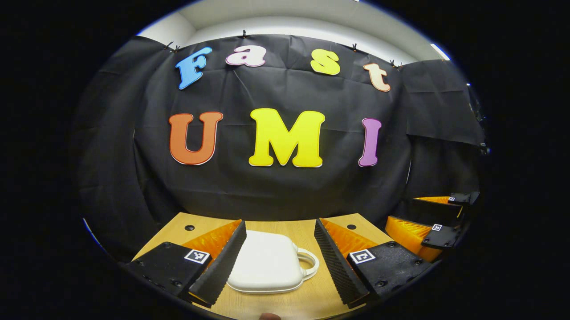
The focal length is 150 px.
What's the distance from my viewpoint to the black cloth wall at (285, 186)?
64.8 centimetres, roughly.
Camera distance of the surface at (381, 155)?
I'd say 68.2 centimetres.
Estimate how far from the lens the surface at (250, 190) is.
I'd estimate 63.3 centimetres.
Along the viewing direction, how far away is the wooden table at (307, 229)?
The depth is 62.0 centimetres.
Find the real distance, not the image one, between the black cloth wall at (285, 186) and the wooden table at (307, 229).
~27.0 centimetres
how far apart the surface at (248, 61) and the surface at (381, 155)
Around 95.1 centimetres.
